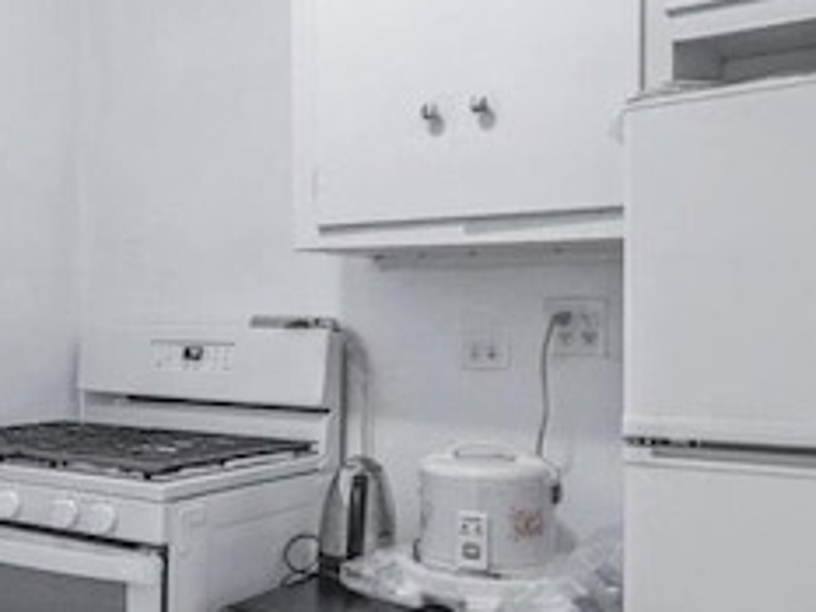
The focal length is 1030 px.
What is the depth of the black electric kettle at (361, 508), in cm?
215.6
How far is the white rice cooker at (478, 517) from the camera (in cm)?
189.1
